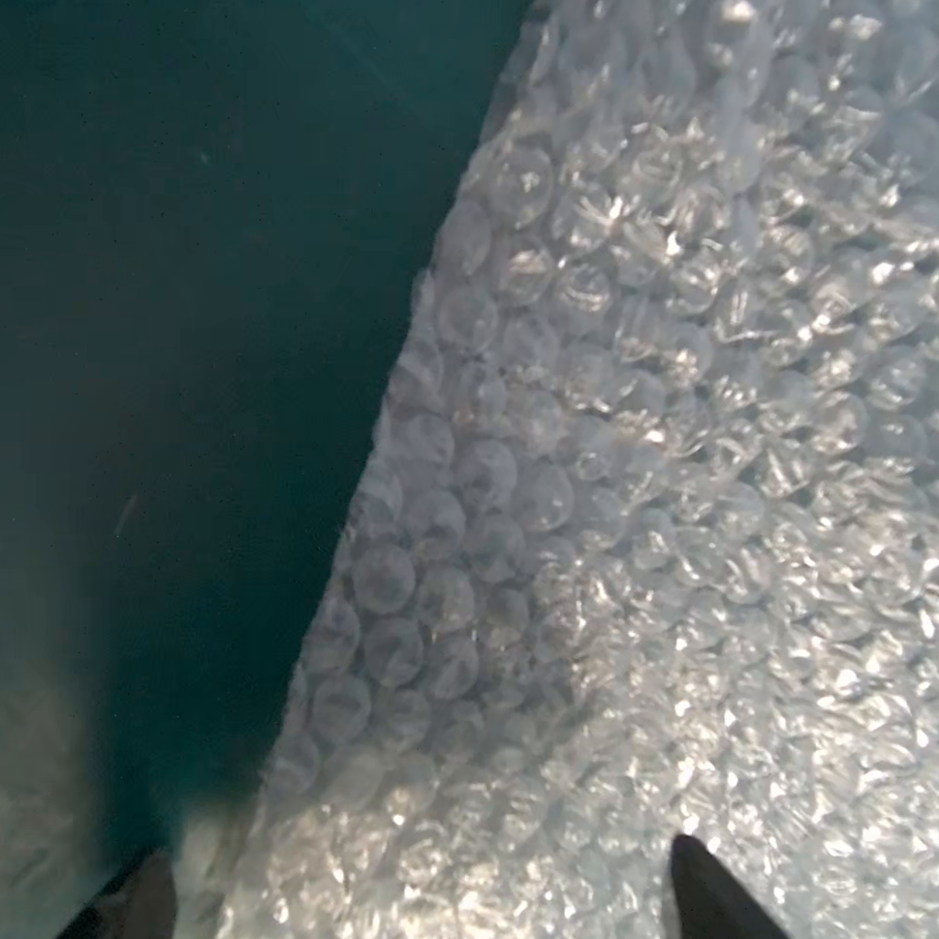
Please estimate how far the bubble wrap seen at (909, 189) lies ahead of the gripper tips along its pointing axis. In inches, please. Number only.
1.5

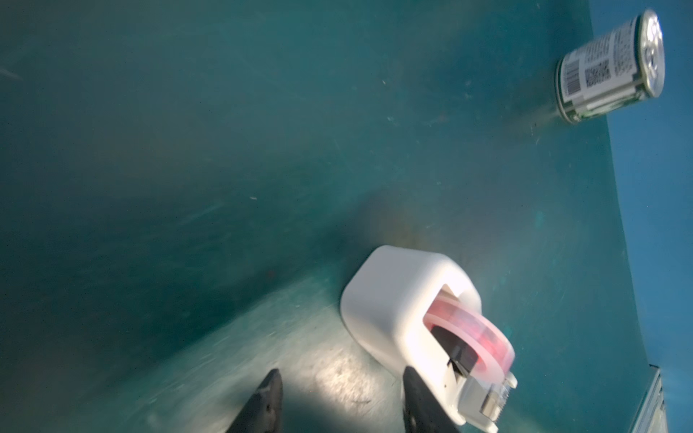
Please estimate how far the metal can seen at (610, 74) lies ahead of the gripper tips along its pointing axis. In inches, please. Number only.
7.7

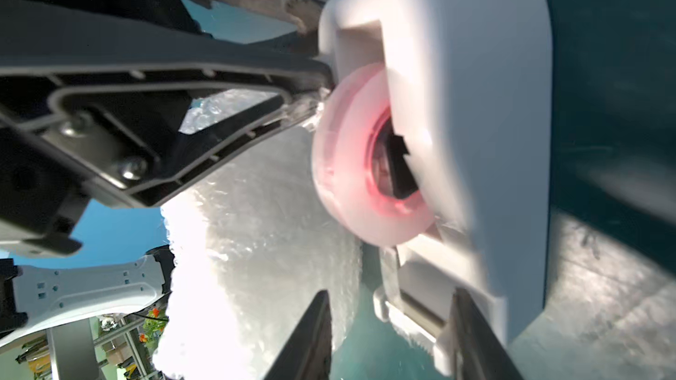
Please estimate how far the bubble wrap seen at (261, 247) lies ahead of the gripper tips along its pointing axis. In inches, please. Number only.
1.8

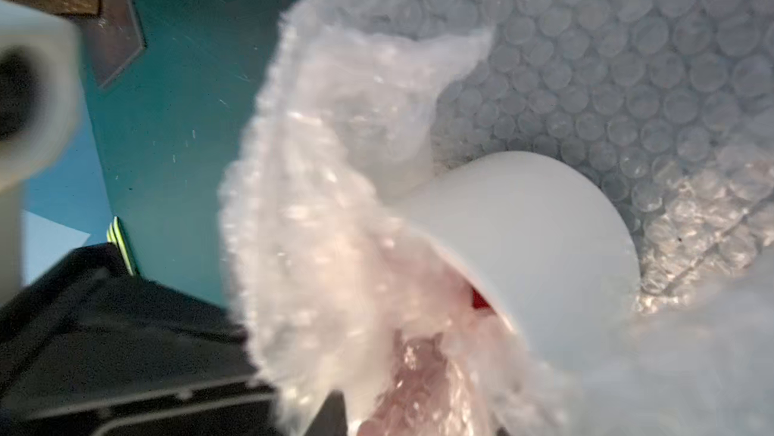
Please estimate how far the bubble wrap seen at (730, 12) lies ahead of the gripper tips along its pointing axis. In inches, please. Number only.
1.8

